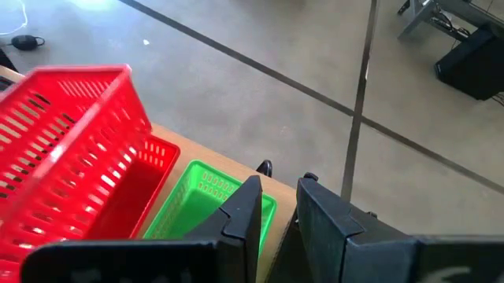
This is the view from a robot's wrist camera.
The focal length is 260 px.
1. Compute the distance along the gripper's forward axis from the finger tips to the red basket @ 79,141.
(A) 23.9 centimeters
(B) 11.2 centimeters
B
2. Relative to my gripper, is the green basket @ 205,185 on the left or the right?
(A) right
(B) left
B
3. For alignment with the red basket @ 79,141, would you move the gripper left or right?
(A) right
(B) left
B
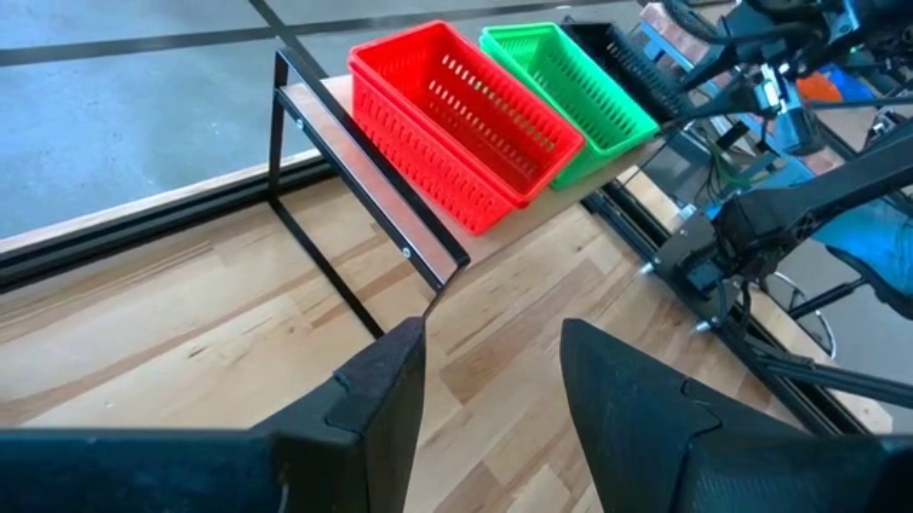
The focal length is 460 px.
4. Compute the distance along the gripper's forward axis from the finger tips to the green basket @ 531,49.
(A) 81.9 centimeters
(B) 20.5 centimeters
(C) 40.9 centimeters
C
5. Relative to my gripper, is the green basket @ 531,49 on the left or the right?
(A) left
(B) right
B
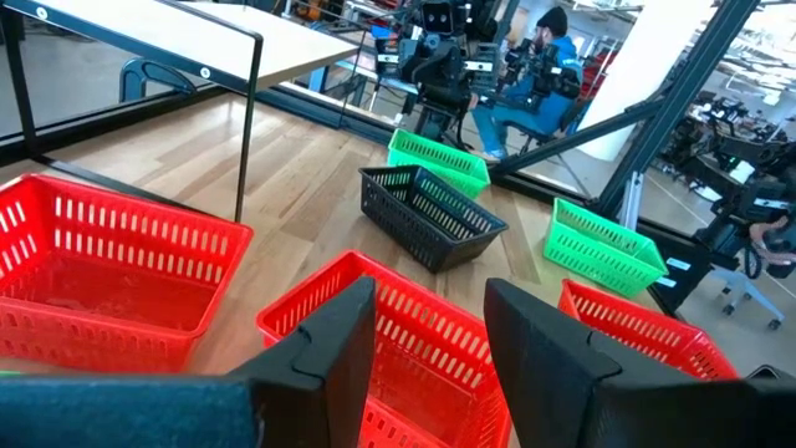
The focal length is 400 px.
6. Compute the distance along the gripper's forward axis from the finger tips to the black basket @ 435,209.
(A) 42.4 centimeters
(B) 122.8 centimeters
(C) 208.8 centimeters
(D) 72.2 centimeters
A
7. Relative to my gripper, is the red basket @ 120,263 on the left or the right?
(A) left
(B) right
A
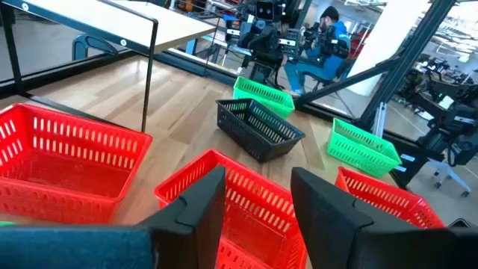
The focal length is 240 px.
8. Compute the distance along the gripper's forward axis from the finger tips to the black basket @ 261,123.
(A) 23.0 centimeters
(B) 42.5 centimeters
B
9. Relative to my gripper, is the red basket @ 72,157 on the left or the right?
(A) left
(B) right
A
